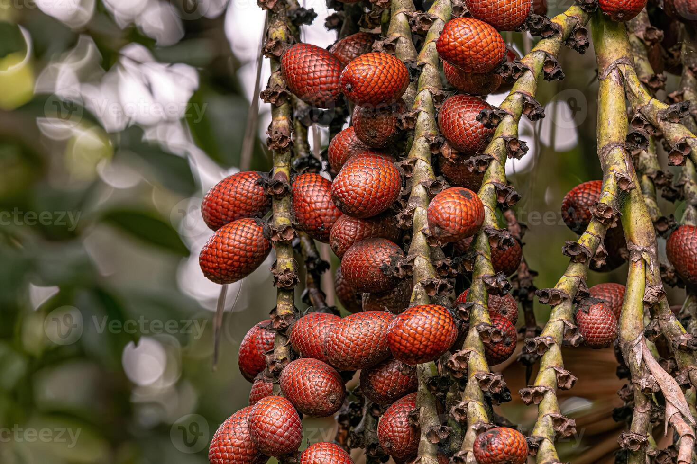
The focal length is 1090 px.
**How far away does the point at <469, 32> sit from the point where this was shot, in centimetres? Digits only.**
68.9

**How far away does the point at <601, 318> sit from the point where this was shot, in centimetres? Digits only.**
68.7

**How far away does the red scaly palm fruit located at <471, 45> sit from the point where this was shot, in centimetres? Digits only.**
68.8

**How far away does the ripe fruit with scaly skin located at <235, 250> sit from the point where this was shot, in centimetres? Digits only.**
74.5

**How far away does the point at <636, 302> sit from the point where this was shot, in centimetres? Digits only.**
69.4

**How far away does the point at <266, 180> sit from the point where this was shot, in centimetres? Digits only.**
76.2

